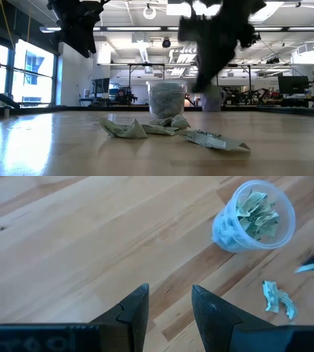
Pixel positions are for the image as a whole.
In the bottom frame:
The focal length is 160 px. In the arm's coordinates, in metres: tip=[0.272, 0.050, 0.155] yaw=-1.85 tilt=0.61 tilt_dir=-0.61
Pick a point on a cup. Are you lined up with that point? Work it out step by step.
Cup: pixel (255, 217)
Where the gripper would land if it went straight down: (143, 298)
Error right in the image ≈ 0.158 m
Error up in the image ≈ 0.119 m
Image right, in the arm's axes = (cos(yaw), sin(yaw)) = (cos(-1.85), sin(-1.85)) = (-0.276, -0.961)
Image up, in the arm's axes = (-sin(yaw), cos(yaw)) = (0.961, -0.276)
Move = error right · image right + error up · image up = 0.158 · (-0.276, -0.961) + 0.119 · (0.961, -0.276) = (0.071, -0.185) m
Goal = tip + move = (0.272, 0.050) + (0.071, -0.185) = (0.343, -0.135) m
Length of the move = √(0.071² + (-0.185)²) = 0.198 m
Lined up (within 0.02 m)? 0.198 ≥ 0.02, so no
